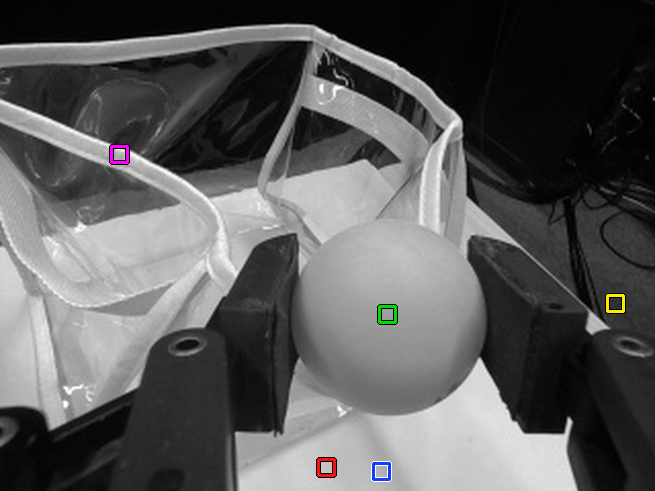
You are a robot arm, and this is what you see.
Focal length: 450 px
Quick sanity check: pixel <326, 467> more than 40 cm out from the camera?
No

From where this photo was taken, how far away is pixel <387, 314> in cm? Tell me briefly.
Pixel <387, 314> lies at roughly 8.0 cm from the camera.

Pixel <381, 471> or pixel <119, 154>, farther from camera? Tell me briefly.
Ranking pixel <381, 471> and pixel <119, 154> by depth, the farther comes out as pixel <381, 471>.

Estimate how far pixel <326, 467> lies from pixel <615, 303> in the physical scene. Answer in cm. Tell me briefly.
Measured point to point, pixel <615, 303> and pixel <326, 467> are 128.0 cm apart.

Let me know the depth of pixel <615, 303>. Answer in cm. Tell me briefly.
The depth of pixel <615, 303> is 125.7 cm.

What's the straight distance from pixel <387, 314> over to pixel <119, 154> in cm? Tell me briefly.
Pixel <387, 314> and pixel <119, 154> are 17.3 cm apart.

